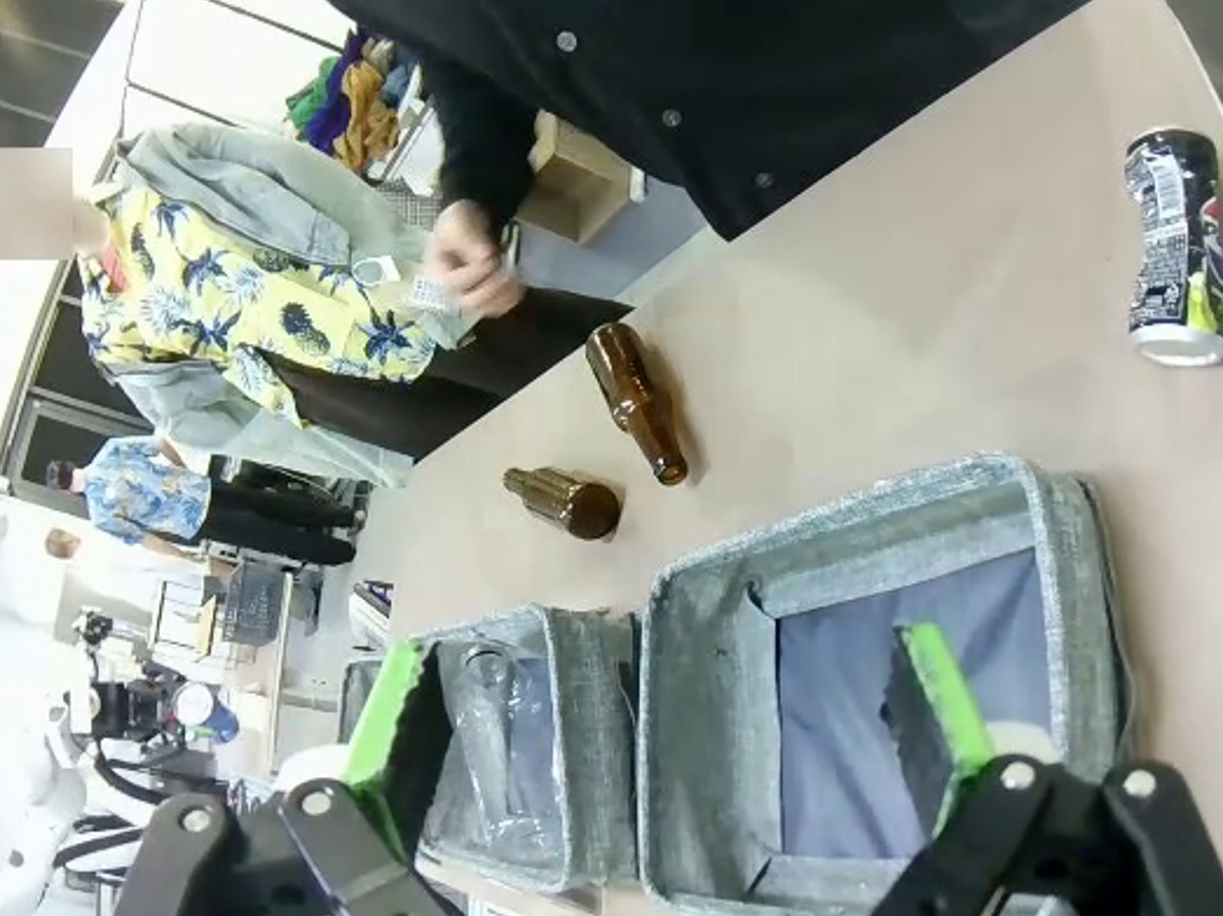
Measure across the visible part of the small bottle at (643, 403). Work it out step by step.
Actual span ≈ 5.0 cm
Endpoints: (614, 418), (666, 392)
Apparent span = √((666 − 614)² + (418 − 392)²) = 58 px
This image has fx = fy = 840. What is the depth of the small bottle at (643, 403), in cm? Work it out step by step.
Depth = focal length × actual span ÷ apparent span = 840 × 5.0 ÷ 58 = 72.4 cm
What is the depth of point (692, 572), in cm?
53.5
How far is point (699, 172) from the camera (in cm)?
68.1
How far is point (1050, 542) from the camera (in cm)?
31.8
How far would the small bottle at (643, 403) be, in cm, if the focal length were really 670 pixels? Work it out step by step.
Depth = focal length × actual span ÷ apparent span = 670 × 5.0 ÷ 58 = 57.8 cm
